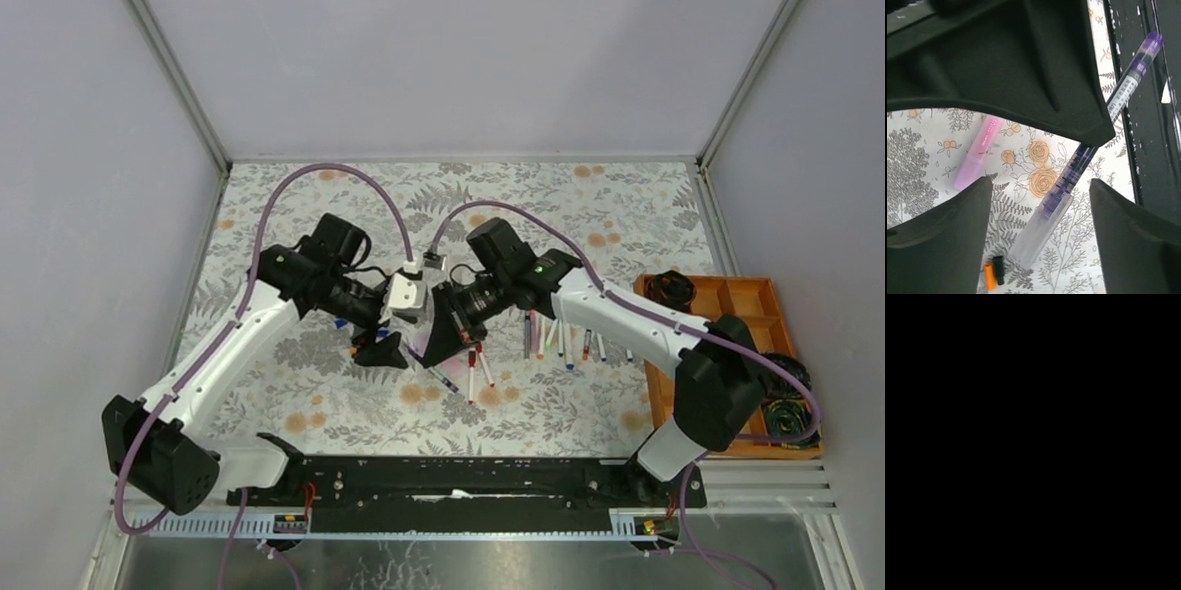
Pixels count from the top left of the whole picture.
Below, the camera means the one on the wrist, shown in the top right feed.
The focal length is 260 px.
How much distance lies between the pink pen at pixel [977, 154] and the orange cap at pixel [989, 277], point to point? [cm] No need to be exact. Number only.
15
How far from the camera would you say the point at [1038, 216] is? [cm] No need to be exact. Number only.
14
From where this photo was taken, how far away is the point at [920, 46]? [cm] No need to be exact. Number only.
8
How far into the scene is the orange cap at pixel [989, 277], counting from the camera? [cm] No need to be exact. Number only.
33
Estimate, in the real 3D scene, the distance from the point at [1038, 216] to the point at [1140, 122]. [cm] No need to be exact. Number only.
26
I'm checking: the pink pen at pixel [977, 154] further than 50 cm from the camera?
No.
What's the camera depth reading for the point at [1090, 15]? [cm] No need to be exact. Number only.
35
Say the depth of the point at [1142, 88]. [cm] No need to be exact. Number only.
34
